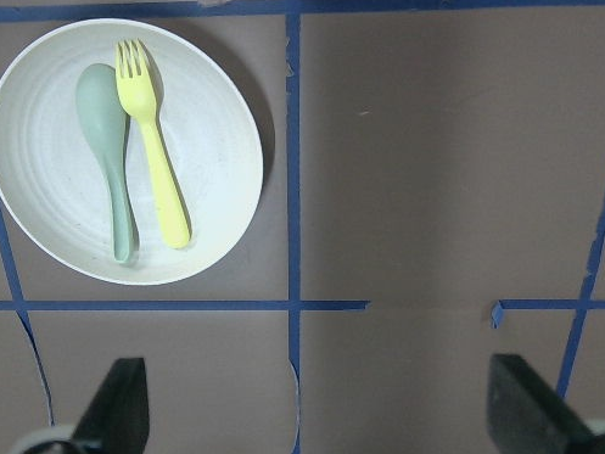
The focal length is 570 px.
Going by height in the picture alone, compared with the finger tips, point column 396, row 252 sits higher.
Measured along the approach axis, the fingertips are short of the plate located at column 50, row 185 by 28.5 centimetres.
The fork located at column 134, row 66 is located 29.6 centimetres from the end effector's fingertips.
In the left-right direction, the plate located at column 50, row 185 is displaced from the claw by 19.1 centimetres to the left.
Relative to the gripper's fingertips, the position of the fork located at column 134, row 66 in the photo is higher.
